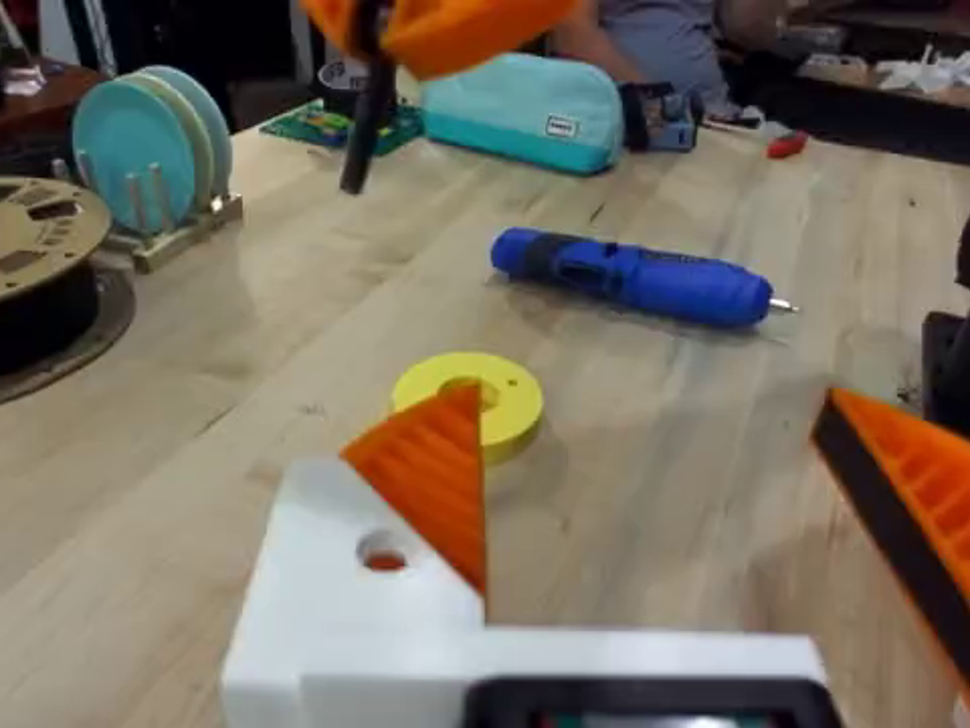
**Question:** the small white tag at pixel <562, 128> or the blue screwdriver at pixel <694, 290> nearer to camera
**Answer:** blue screwdriver

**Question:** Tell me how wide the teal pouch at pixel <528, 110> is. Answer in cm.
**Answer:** 10.0

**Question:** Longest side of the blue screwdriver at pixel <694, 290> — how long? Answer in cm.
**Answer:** 23.3

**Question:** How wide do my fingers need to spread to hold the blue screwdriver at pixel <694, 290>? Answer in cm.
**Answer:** 4.3

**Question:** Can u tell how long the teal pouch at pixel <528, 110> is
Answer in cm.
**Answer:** 22.4

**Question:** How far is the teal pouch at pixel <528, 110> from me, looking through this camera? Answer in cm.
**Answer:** 76.0

